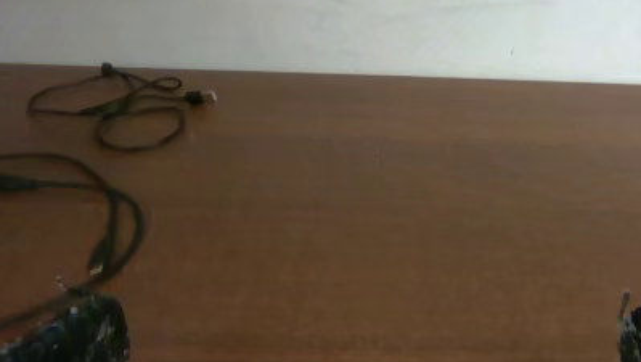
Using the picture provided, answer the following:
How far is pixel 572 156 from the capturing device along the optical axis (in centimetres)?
45.1

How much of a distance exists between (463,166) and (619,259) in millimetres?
149

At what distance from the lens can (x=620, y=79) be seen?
576mm

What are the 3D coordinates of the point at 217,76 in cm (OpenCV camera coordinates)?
(-11.8, -12.3, 62.1)

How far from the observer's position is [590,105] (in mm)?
531

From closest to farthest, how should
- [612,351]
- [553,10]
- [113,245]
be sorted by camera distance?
[612,351] < [113,245] < [553,10]

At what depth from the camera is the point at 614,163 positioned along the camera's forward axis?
43.8cm

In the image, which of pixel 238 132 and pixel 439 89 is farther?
pixel 439 89

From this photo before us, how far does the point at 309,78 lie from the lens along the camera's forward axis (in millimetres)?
611

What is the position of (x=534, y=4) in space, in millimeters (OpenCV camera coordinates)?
(237, -196, 543)

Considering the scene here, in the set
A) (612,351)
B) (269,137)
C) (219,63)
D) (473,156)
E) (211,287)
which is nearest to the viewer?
(612,351)

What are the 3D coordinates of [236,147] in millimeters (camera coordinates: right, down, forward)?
(-74, -31, 484)

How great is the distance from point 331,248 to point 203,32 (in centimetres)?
36.6

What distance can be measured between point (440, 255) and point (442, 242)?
0.045 ft

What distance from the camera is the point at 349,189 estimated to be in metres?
0.425

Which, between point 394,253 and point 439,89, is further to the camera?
point 439,89

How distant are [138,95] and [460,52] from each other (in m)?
0.361

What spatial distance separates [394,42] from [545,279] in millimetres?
352

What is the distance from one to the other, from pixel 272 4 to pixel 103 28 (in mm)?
206

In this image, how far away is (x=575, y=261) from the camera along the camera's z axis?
0.343 meters

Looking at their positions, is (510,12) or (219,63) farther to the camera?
(219,63)

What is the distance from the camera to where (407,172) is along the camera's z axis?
0.439 meters

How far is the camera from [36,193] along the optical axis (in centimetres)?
43.6
